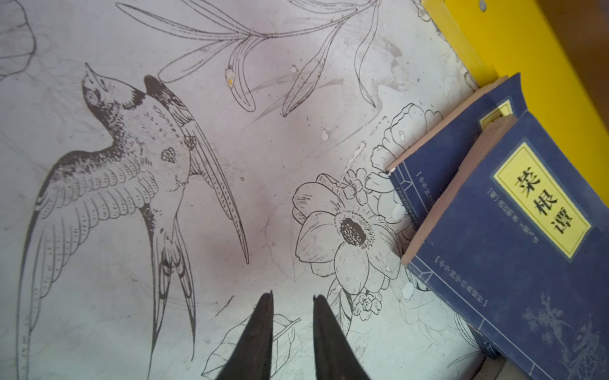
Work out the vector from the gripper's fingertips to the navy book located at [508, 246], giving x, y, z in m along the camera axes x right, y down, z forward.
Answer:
(0.156, -0.010, 0.059)
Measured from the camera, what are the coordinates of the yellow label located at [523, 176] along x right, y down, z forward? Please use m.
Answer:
(0.166, -0.006, 0.153)
